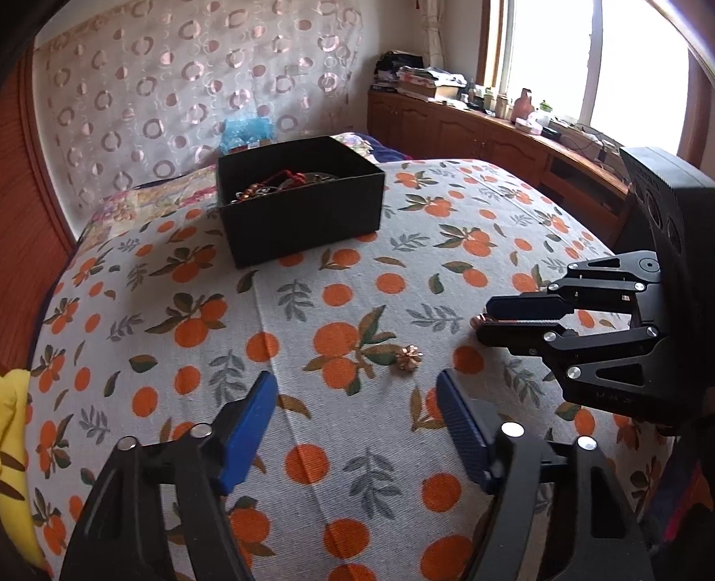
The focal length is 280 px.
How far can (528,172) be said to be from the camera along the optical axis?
106.6 cm

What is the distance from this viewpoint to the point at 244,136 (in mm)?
1584

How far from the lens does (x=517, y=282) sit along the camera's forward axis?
0.681 ft

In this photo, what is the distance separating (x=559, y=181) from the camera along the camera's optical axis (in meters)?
0.936

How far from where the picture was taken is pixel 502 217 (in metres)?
0.282

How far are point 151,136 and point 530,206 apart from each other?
2062mm

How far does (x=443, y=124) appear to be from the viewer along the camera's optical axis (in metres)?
1.397

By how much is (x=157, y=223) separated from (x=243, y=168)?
12.2cm

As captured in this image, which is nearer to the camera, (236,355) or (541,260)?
(236,355)

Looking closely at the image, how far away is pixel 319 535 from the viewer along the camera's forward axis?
0.289 feet

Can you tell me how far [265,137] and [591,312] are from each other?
6.483 ft

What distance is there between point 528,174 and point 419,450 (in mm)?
1395

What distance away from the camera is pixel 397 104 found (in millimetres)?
1649

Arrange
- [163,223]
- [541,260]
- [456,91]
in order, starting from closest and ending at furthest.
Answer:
[541,260]
[163,223]
[456,91]

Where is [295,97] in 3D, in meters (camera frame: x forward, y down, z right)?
(1.616, -1.380, -0.434)

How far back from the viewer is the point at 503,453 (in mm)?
61

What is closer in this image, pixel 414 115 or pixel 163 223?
pixel 163 223

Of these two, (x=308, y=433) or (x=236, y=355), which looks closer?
(x=308, y=433)

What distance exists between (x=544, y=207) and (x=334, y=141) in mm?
299

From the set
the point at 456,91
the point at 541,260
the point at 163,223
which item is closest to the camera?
the point at 541,260

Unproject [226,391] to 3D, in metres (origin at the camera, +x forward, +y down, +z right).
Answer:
(0.136, 0.056, -0.073)

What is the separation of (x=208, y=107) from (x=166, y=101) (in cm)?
31.3

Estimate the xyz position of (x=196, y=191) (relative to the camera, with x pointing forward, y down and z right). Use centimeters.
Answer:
(94.5, -40.5, -64.5)
